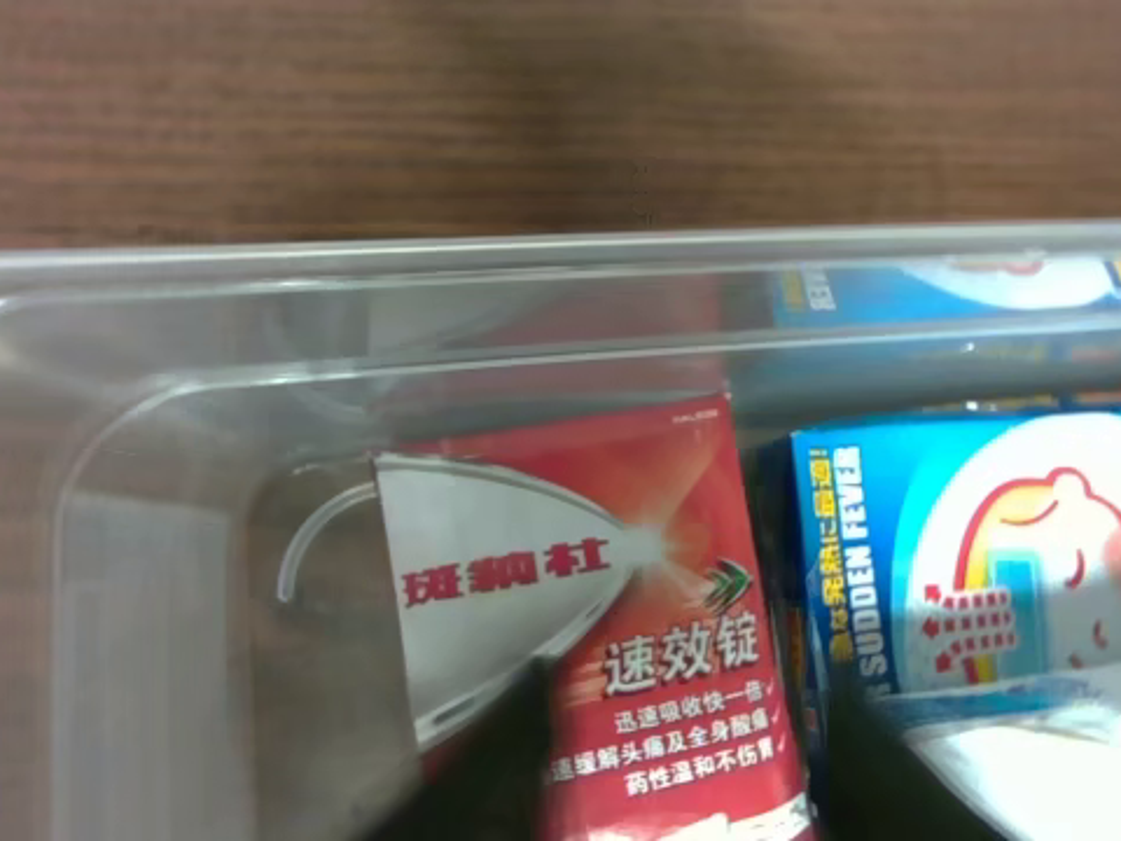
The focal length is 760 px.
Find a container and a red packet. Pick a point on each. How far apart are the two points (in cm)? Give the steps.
Container: pixel (71, 505), depth ≈ 15.4 cm
Red packet: pixel (571, 524), depth ≈ 13.9 cm
Offset in the image plane ≈ 10.5 cm
Depth offset = 15.4 - 13.9 = 1.5 cm
Total distance = √(offset in the image plane² + depth offset²) = √(10.5² + 1.5²) = 10.6 cm
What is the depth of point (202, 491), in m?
0.16
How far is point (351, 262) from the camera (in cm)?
8.2
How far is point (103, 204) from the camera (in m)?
0.17
